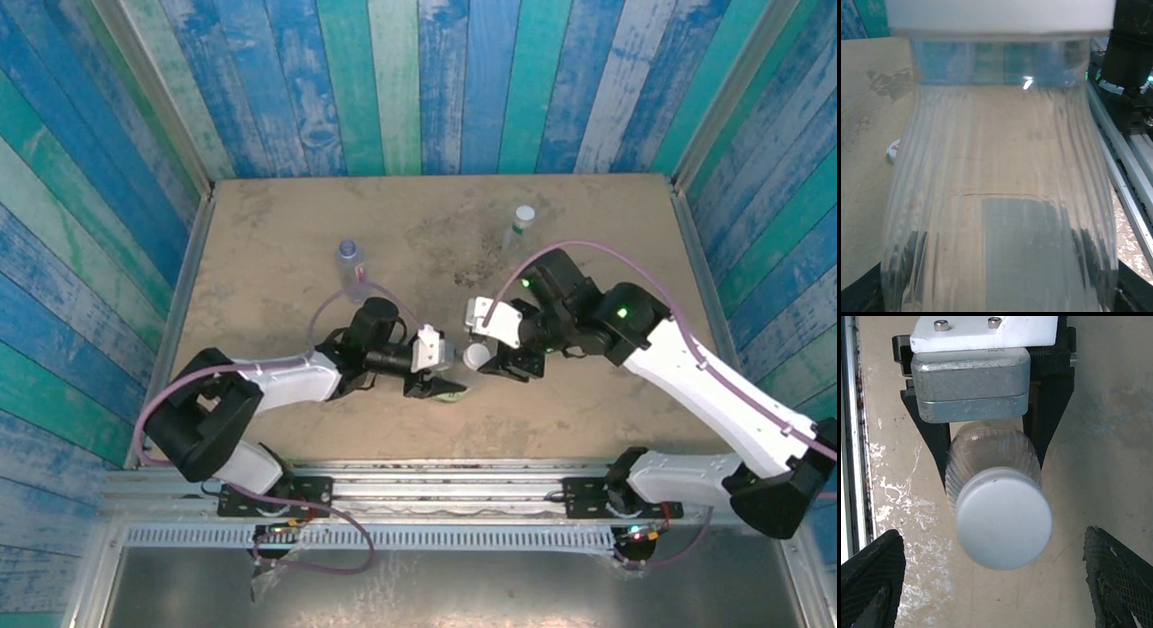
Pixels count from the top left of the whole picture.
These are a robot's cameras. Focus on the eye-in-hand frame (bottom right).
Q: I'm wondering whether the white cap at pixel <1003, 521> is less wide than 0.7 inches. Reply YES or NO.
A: NO
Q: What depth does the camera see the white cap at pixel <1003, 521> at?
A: Estimated at 0.117 meters.
